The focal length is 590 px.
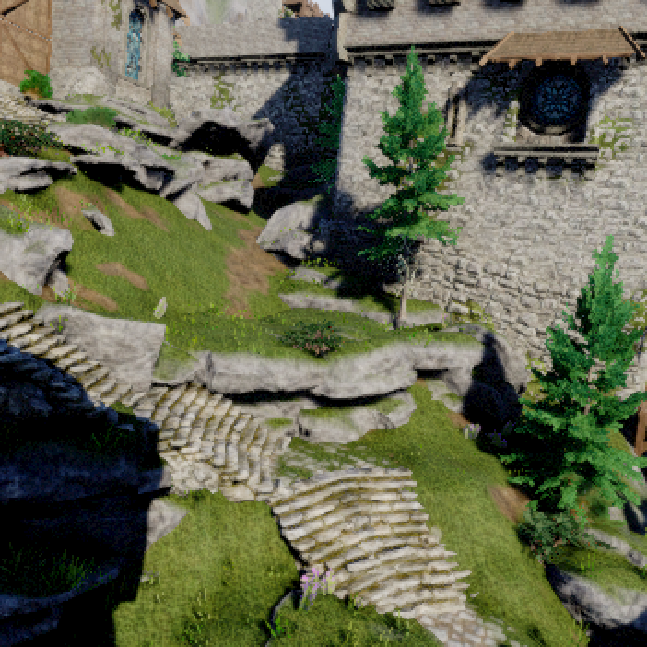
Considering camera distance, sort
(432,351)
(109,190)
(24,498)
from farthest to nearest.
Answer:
(109,190), (432,351), (24,498)

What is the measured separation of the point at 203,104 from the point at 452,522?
137ft

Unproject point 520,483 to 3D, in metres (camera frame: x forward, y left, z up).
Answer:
(17.09, -5.77, -4.67)

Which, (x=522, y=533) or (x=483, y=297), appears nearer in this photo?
(x=522, y=533)

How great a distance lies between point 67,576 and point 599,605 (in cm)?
1204

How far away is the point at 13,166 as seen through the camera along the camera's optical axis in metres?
18.5

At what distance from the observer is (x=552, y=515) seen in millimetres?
16730

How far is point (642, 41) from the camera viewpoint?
887 inches

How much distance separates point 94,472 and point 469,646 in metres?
8.43

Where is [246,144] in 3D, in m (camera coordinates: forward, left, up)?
(35.54, 4.62, 10.78)

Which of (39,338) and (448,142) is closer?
(39,338)

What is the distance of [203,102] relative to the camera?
47817 mm

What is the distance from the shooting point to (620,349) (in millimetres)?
17095

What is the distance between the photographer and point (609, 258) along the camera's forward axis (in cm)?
1721

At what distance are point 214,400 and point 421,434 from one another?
6577mm

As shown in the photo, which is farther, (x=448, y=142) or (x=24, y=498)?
(x=448, y=142)

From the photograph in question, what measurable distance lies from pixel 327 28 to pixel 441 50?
64.1ft

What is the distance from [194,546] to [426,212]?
16808 mm

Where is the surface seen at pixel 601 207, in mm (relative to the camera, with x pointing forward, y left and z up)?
(23811, -11450, 4773)

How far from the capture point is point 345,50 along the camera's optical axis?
27.9 metres

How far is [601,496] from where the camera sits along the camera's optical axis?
16509 millimetres

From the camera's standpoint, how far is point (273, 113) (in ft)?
148

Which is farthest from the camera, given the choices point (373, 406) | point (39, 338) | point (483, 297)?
point (483, 297)
